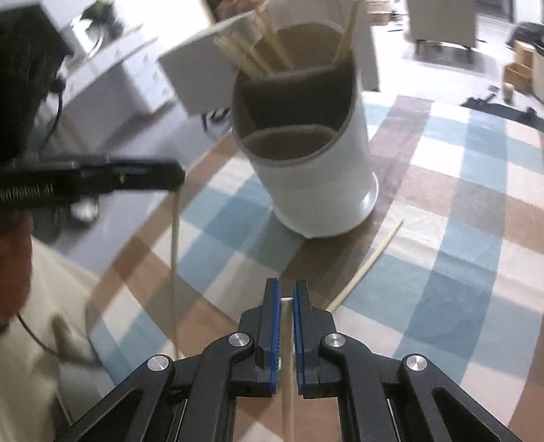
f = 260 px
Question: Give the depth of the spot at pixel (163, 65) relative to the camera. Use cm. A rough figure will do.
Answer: 97

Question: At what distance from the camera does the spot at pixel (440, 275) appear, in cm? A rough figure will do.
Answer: 19

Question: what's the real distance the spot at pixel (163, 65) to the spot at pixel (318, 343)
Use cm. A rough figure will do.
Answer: 127

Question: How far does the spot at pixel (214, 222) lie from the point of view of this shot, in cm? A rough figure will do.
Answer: 33

